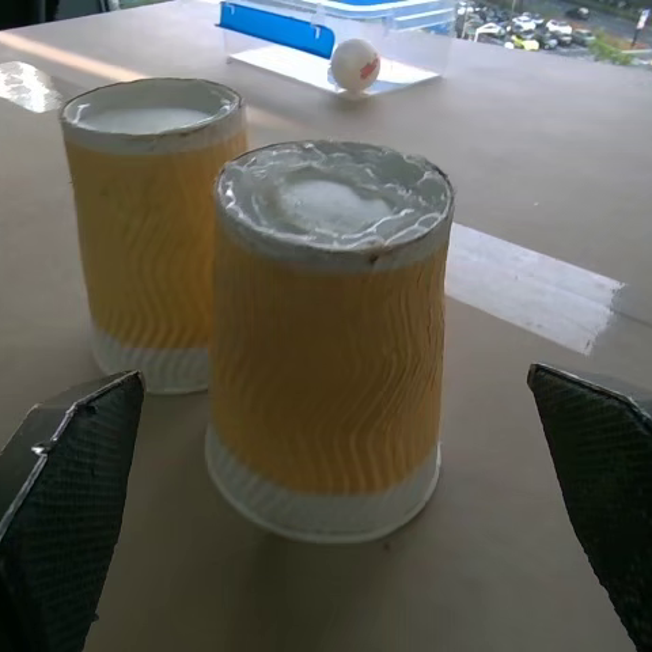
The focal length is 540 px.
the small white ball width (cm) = 3.9
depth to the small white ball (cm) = 40.4
